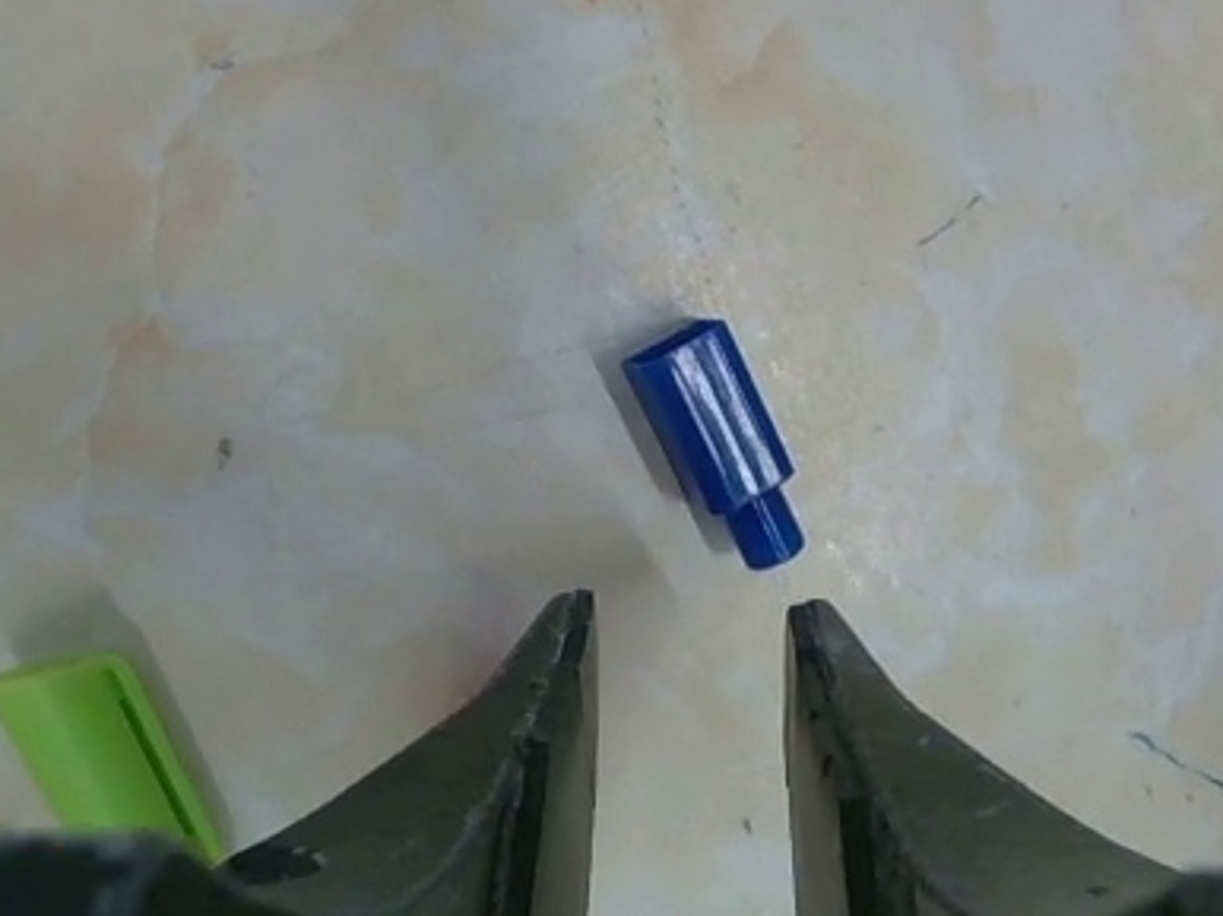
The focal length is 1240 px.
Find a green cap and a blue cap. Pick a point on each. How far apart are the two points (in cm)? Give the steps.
Green cap: pixel (80, 717), depth ≈ 14.3 cm
Blue cap: pixel (698, 394), depth ≈ 16.1 cm
Difference in the image plane ≈ 8.2 cm
Depth difference = 16.1 - 14.3 = 1.8 cm
Total distance = sqrt(difference in the image plane^2 + depth difference^2) = sqrt(8.2^2 + 1.8^2) = 8.4 cm
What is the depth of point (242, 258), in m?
0.151
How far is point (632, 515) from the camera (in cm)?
17.1
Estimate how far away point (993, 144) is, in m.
0.181
